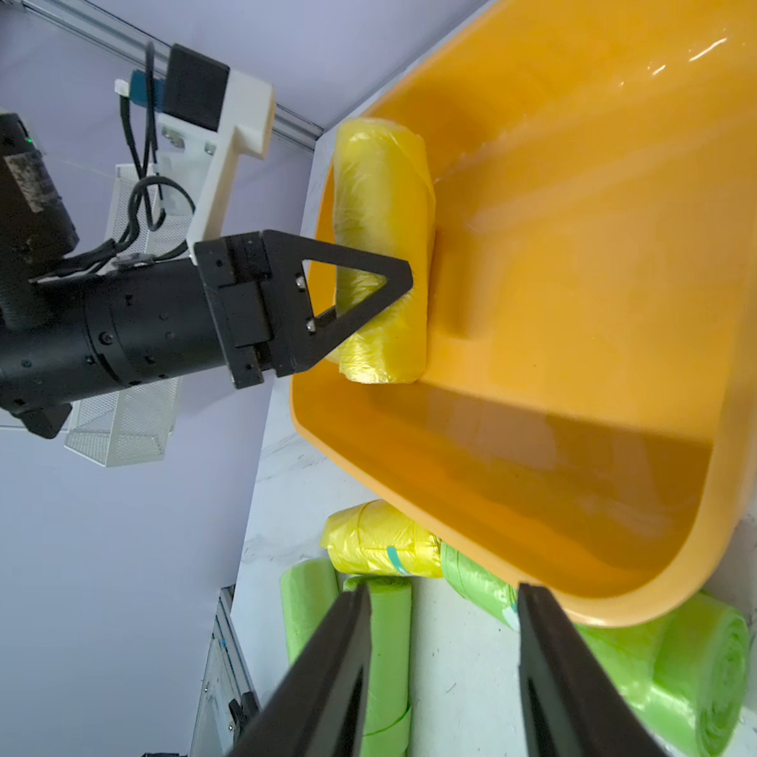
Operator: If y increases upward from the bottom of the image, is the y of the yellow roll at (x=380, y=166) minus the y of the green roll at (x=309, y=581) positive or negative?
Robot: Positive.
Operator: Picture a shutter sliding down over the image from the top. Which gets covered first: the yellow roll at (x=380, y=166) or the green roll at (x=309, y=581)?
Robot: The yellow roll.
